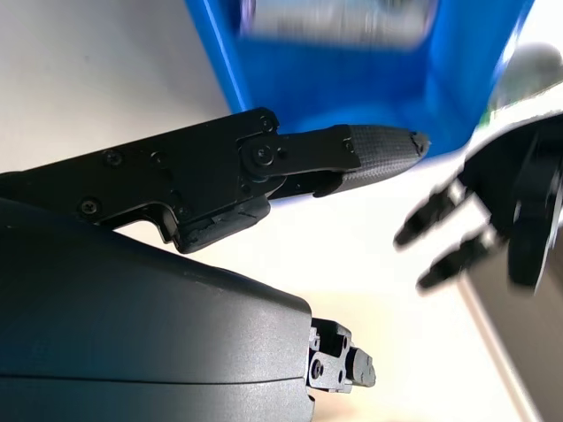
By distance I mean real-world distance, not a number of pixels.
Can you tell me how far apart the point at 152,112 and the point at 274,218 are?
197 mm

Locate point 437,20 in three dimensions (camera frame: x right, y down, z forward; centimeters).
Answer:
(11.2, -13.6, 24.5)

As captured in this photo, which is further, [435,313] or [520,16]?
[435,313]

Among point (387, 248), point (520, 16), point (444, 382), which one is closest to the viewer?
point (520, 16)

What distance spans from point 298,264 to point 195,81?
1.156 ft

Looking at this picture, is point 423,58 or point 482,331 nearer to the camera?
point 423,58

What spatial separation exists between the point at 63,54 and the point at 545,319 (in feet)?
4.540

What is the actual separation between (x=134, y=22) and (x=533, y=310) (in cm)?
136.0

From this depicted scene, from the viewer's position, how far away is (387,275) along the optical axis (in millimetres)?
657

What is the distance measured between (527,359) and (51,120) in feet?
4.692

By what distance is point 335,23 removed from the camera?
0.766ft

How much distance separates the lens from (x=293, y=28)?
0.232m

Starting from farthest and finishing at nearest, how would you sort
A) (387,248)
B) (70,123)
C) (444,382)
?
(444,382), (387,248), (70,123)

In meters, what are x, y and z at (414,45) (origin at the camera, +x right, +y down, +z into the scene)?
(0.100, -0.125, 0.259)

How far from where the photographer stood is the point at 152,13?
20.1 centimetres

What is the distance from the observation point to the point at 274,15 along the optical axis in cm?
22.1

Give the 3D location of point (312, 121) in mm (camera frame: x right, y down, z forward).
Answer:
(26, -76, 294)

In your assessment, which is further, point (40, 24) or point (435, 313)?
point (435, 313)

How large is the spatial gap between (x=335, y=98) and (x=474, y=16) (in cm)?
10.8

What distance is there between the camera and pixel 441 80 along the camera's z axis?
0.267m

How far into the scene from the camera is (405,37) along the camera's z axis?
0.824 ft

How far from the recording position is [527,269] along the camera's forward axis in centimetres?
19.2

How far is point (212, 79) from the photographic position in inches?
9.58
